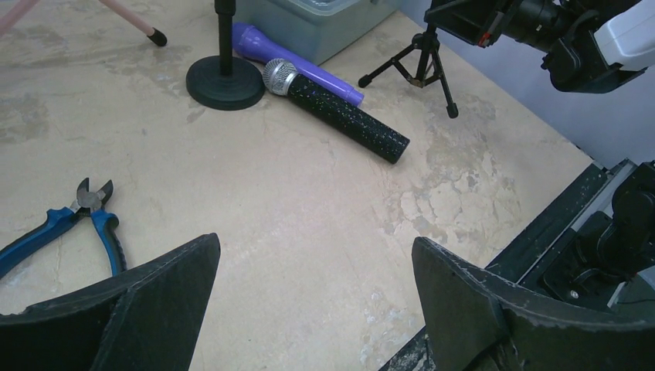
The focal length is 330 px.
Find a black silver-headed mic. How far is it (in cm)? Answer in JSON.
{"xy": [285, 83], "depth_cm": 47.1}
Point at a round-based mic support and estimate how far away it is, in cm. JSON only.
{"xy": [225, 88], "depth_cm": 45.9}
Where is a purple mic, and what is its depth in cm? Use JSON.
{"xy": [256, 48], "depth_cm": 50.8}
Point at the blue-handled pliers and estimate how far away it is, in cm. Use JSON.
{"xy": [87, 206], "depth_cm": 31.7}
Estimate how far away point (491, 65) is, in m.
0.718
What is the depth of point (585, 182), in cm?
55.3
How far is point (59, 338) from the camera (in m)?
0.060
